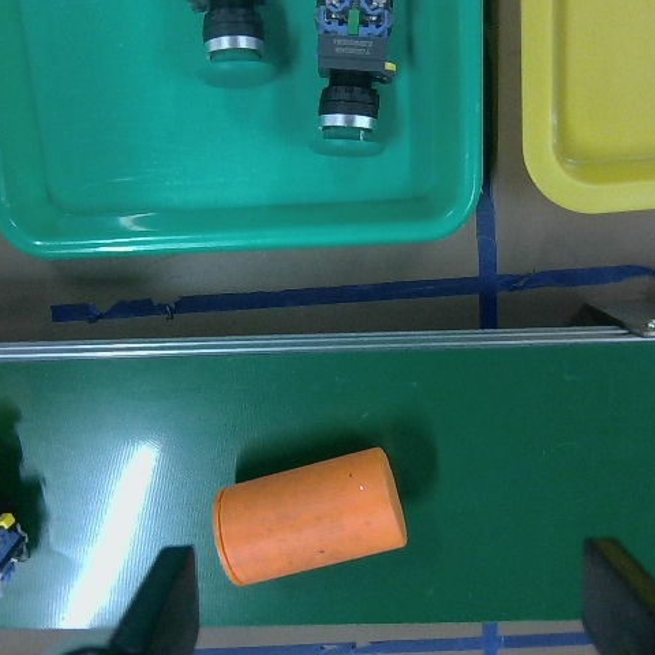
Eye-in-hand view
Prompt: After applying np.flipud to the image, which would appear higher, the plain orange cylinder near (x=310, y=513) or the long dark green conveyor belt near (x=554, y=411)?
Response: the plain orange cylinder

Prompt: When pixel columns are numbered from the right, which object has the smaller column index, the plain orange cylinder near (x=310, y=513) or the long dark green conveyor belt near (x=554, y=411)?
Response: the long dark green conveyor belt

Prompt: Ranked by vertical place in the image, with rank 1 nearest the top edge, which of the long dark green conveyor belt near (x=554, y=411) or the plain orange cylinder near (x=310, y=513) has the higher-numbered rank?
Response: the plain orange cylinder

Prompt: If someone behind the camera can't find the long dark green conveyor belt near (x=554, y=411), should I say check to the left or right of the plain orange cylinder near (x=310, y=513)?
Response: right

